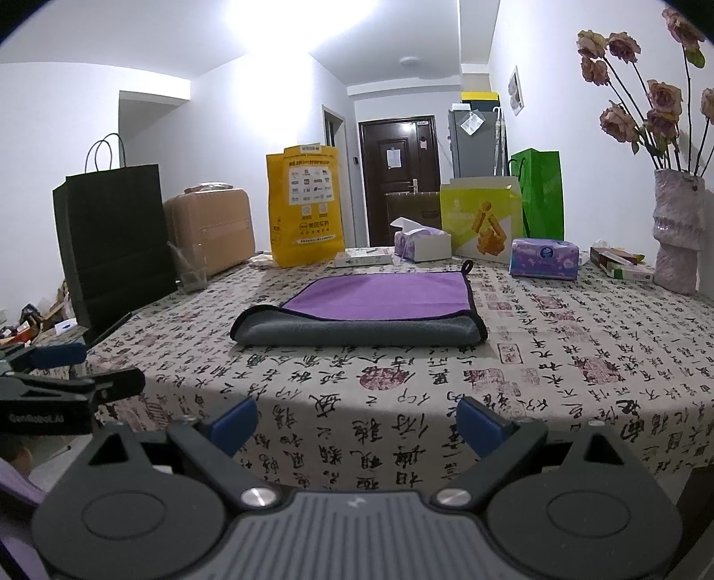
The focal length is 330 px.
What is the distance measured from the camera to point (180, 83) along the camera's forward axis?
8.614ft

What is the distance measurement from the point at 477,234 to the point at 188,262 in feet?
2.241

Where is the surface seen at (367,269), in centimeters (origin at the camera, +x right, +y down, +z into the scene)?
(2.0, -11.4, 72.3)

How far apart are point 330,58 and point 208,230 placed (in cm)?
370.6

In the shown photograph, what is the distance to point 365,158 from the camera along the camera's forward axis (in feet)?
15.550

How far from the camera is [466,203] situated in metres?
0.721

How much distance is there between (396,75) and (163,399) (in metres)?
4.897

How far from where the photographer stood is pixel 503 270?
2.076ft

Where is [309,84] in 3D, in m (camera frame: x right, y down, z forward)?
(-0.547, -2.629, 2.962)

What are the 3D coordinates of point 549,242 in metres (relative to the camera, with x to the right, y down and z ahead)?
(0.362, -0.151, 0.545)

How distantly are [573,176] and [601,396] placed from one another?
1.479 meters

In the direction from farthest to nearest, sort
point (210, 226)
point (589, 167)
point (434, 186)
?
point (434, 186) → point (589, 167) → point (210, 226)

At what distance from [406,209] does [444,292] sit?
1.091 m

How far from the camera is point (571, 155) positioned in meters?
1.174

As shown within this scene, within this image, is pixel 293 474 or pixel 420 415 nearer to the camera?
pixel 420 415

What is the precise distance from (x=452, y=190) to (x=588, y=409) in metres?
0.662

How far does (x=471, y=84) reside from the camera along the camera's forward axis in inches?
118.12

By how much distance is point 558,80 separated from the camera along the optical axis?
3.472 feet

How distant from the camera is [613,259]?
0.569 metres

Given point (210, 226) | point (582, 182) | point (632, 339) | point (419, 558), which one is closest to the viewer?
point (419, 558)

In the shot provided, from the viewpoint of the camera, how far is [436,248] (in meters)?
0.749

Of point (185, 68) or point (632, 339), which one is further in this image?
point (185, 68)

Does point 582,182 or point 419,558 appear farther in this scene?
point 582,182
